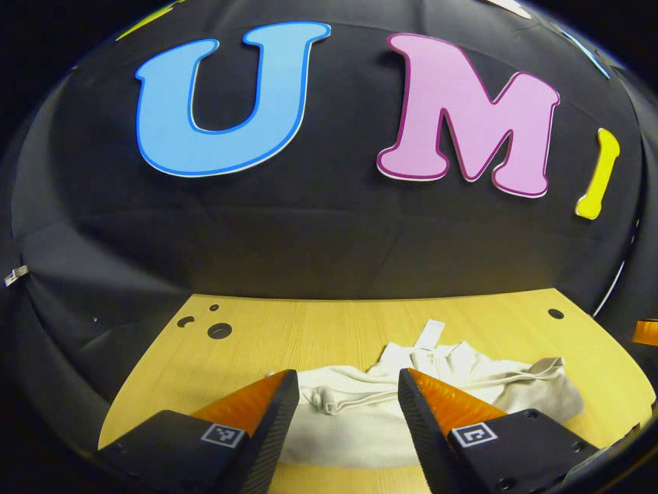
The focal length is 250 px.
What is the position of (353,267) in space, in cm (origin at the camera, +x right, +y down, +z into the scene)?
(4.5, 4.3, 45.8)

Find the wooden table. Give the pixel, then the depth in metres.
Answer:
[287, 339], 0.433 metres

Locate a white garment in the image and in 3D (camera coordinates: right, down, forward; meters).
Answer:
[356, 428], at (0.031, 0.273, 0.243)

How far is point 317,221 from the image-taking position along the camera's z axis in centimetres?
39.6

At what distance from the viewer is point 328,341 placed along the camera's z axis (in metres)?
0.430

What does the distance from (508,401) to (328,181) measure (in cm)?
47.9

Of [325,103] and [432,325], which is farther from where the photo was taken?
[432,325]

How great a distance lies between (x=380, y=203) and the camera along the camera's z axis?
382 millimetres

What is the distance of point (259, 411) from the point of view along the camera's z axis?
0.090m

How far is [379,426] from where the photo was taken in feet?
0.799

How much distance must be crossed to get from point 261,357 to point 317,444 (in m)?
0.205

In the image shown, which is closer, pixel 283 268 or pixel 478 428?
pixel 478 428

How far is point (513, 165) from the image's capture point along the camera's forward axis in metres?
0.314

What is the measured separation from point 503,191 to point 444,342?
340 millimetres

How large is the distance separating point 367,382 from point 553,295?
65.0 centimetres

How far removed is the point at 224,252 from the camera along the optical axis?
432 millimetres

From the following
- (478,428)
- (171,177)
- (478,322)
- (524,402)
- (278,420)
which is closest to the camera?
(478,428)

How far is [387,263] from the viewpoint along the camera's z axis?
457mm

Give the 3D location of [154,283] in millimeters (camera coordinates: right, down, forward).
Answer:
(-429, 90, 485)
